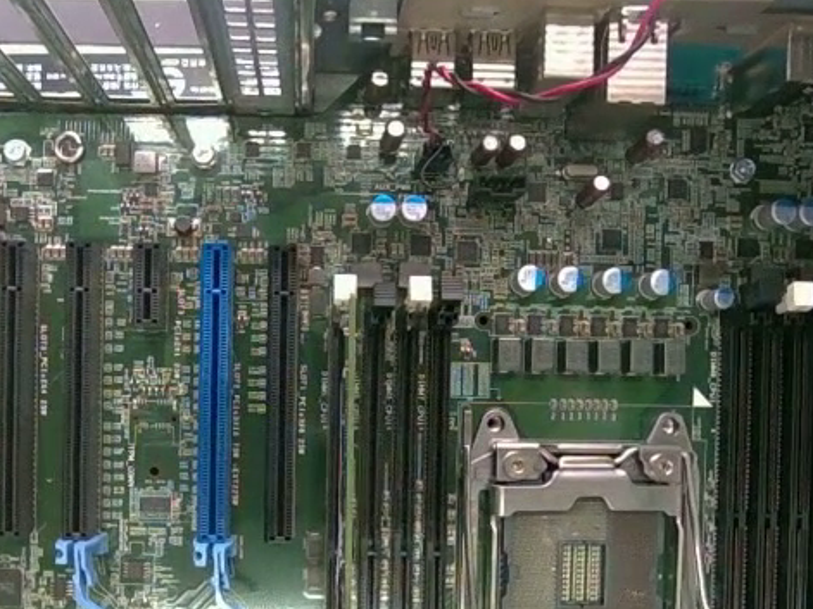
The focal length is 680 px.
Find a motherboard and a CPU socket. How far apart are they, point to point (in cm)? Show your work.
Motherboard: at (484, 387), depth ≈ 21.5 cm
CPU socket: at (580, 563), depth ≈ 21.3 cm
Difference in the image plane ≈ 6.3 cm
Depth difference = 21.5 - 21.3 = 0.2 cm
Straight-line distance = √(difference in the image plane² + depth difference²) = √(6.3² + 0.2²) = 6.3 cm
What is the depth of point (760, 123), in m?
0.216
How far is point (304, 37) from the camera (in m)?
0.169
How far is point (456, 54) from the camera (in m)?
0.202
